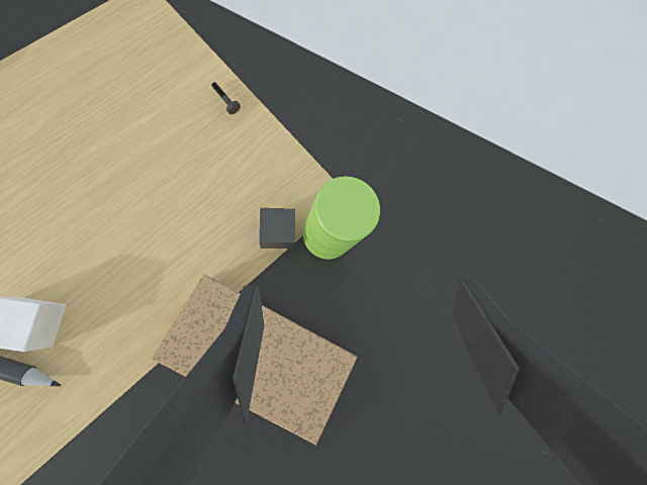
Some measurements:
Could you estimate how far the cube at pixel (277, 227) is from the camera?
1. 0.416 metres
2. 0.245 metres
2
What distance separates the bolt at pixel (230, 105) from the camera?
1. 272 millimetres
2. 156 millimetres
1
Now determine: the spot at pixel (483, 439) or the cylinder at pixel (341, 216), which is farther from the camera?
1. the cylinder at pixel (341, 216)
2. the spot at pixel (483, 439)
2
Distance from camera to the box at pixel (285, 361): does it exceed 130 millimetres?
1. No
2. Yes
2
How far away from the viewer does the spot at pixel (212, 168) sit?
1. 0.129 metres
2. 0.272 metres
2
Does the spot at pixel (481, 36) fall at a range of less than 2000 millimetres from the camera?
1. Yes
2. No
1
